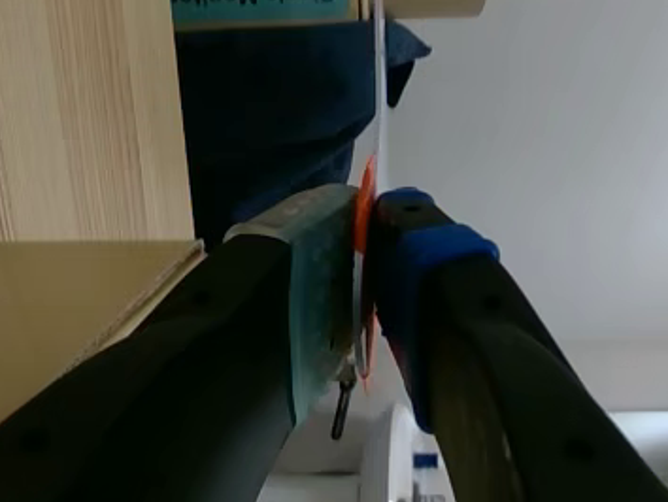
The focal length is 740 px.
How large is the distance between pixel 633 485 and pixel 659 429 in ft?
8.87

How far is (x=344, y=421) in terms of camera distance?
2.57 m

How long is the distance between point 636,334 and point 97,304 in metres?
2.45

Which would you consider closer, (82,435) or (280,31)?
(82,435)

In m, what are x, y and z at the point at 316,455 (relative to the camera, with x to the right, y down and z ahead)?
(-0.053, 0.695, 2.607)

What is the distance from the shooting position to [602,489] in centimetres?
6.0

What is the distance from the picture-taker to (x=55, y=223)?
0.34 m

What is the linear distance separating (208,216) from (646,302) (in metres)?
1.86

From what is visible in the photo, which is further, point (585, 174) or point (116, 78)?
point (585, 174)

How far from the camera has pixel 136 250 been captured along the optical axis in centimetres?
22.3

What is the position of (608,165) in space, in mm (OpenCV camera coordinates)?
(586, -182, 1514)

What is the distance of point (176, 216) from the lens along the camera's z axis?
47.7 cm

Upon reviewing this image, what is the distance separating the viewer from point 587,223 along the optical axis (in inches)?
68.90

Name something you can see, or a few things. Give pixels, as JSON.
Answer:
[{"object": "paddle", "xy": [376, 106]}]

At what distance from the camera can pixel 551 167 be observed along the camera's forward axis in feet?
5.08

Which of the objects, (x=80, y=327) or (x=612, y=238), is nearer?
(x=80, y=327)

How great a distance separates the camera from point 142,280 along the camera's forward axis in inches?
7.85

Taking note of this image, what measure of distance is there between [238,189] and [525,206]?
122.8 cm
